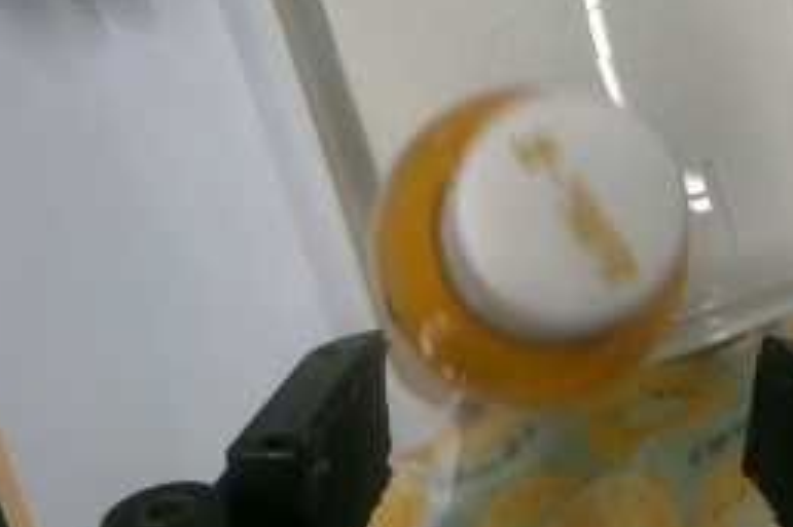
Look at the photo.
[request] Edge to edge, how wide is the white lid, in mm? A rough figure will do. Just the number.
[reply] 31
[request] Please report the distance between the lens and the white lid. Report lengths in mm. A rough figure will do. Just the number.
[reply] 84
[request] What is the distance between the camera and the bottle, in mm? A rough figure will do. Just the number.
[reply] 84
